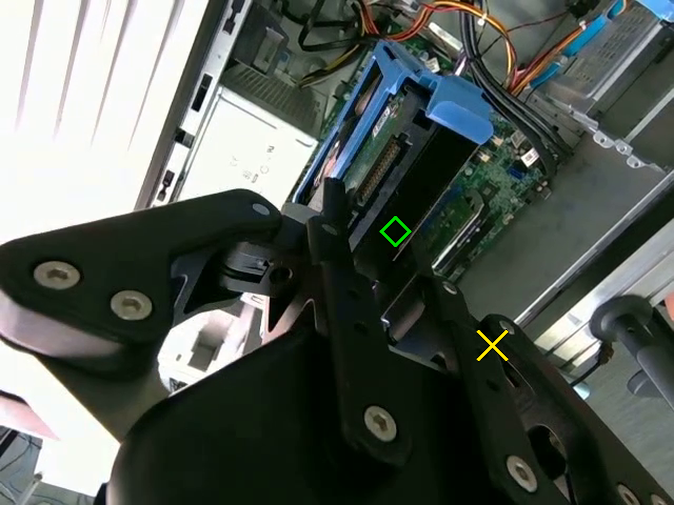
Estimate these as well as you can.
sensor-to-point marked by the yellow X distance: 99 mm
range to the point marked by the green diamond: 134 mm
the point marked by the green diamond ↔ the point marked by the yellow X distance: 49 mm
